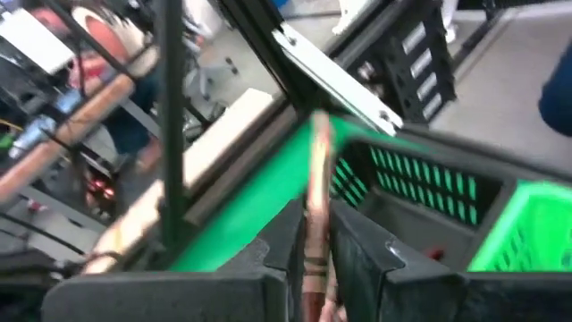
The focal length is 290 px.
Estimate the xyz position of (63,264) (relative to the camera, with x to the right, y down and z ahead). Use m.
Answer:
(-0.236, 0.105, 0.299)

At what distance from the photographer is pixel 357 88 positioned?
0.930 ft

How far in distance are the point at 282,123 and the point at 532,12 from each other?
149.2 cm

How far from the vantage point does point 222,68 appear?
8.342ft

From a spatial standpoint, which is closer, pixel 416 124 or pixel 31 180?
pixel 416 124

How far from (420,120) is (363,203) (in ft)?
0.886

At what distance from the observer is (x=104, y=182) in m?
1.875

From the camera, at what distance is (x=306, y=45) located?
28.9 centimetres

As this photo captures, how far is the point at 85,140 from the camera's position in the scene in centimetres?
119.4

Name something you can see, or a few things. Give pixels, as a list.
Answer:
- brown-red crayon [316,193]

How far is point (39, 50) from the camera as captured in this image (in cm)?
128.6

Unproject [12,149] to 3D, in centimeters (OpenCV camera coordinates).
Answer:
(-121.4, -6.2, 125.7)

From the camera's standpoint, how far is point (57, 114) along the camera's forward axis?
1.173 meters

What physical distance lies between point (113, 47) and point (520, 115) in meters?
1.603

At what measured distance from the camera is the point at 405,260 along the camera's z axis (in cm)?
6.2

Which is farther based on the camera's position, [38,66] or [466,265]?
[38,66]

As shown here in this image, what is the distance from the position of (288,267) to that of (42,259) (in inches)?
13.09

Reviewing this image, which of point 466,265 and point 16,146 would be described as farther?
point 16,146
